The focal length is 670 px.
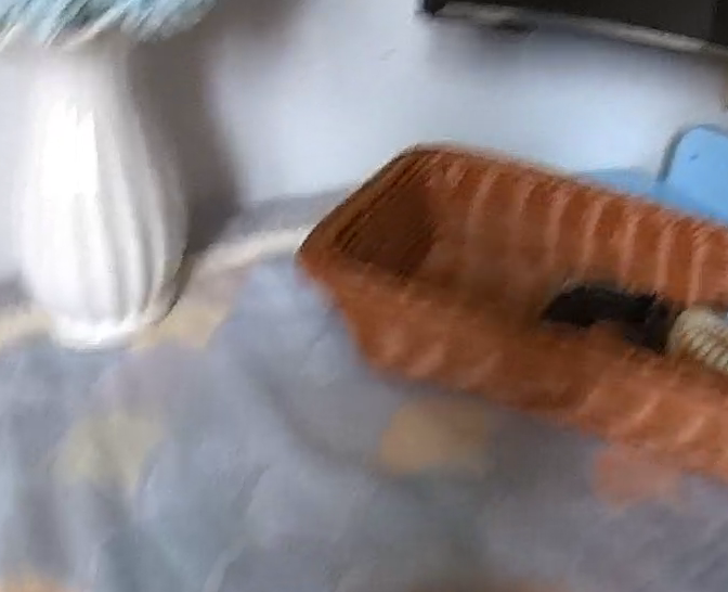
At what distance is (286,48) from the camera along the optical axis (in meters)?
0.42

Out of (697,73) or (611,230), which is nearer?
(611,230)

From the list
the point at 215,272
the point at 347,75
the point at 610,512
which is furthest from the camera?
the point at 347,75

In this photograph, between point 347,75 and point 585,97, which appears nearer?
point 347,75

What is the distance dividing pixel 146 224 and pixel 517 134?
1.155 feet

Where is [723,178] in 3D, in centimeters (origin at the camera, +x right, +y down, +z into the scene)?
(33.4, -13.1, 57.5)

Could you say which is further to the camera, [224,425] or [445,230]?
[445,230]

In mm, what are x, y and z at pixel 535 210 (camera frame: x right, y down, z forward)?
(105, -56, 411)

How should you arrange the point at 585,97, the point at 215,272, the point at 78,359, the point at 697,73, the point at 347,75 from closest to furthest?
the point at 78,359, the point at 215,272, the point at 347,75, the point at 585,97, the point at 697,73

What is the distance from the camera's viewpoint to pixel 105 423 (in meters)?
0.29

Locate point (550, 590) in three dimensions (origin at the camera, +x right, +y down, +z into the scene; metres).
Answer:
(0.069, 0.108, 0.225)

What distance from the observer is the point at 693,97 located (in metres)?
0.64

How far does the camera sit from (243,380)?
0.32m

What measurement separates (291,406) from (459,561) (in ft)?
0.36

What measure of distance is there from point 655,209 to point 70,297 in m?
0.34

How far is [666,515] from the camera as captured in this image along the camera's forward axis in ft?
0.84

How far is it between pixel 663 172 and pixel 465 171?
371 mm

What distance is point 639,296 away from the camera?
0.31 m

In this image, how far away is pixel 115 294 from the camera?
32.2 cm

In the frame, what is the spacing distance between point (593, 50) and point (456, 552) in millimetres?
472

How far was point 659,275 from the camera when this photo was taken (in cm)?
38.9

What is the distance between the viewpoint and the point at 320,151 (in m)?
0.47

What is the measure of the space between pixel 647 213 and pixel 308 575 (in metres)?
0.30
